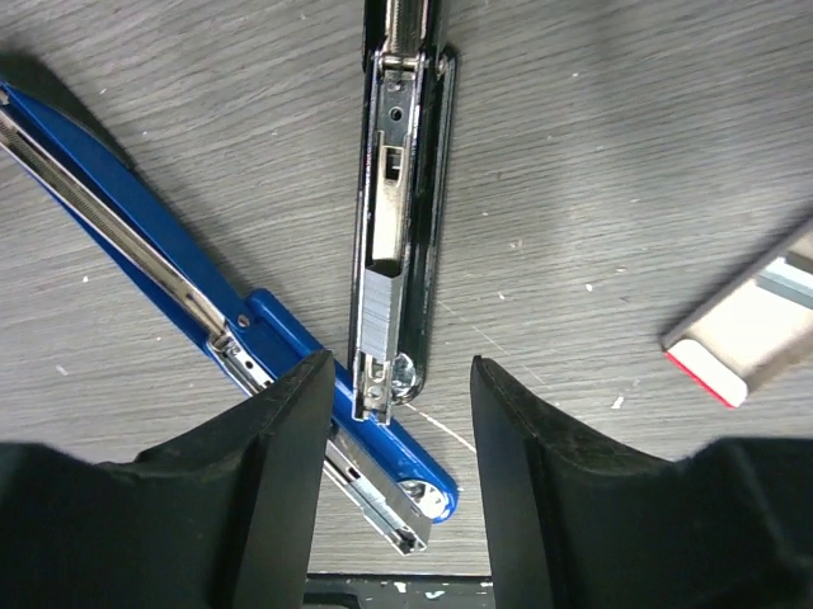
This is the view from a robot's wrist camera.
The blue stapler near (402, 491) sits 117mm from the gripper's fingertips.
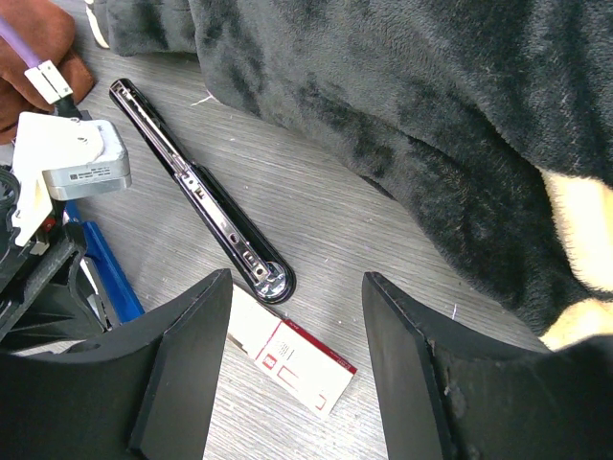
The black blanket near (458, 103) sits 101mm from the gripper's fingertips.
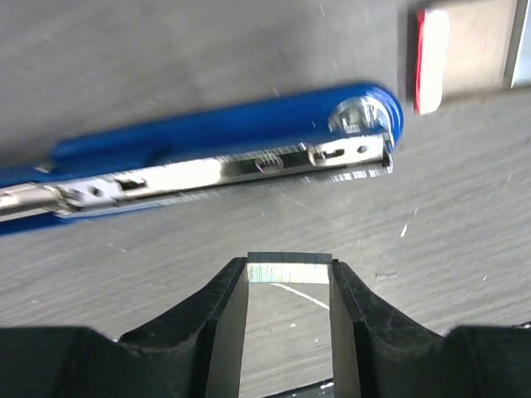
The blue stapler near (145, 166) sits 68mm from the gripper's fingertips.
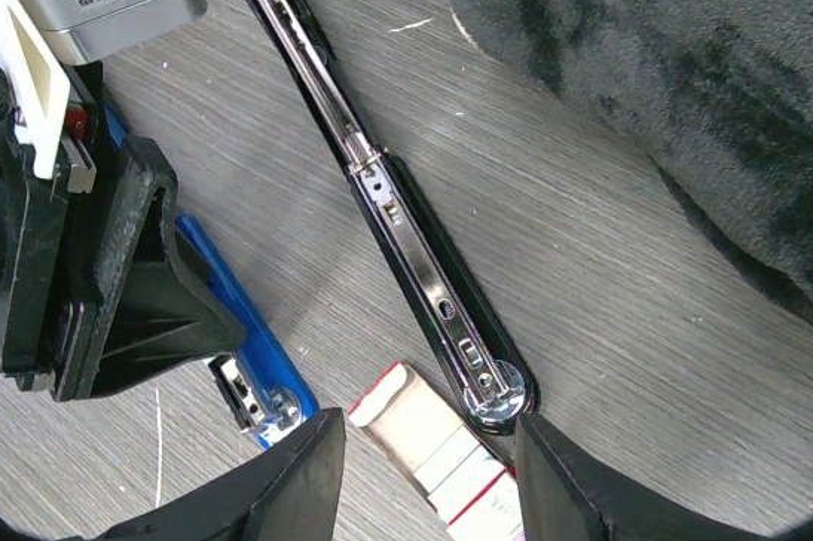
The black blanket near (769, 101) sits 119mm from the gripper's fingertips.
